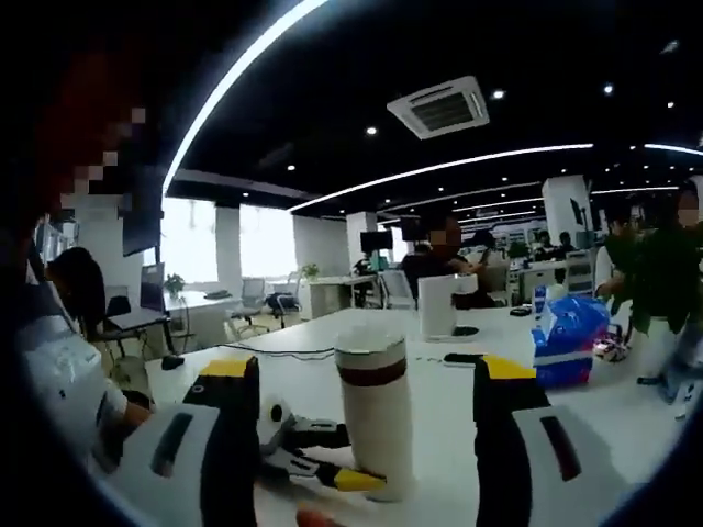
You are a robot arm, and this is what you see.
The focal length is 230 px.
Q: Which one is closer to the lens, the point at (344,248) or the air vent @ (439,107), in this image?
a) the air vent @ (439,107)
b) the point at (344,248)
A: a
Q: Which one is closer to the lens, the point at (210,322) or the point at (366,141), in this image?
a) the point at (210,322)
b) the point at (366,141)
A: a
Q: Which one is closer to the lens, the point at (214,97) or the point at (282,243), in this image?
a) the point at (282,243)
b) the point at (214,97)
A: b
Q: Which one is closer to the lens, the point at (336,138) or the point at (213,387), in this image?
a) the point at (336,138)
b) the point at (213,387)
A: b
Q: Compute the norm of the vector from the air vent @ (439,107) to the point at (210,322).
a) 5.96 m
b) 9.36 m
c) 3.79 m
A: c
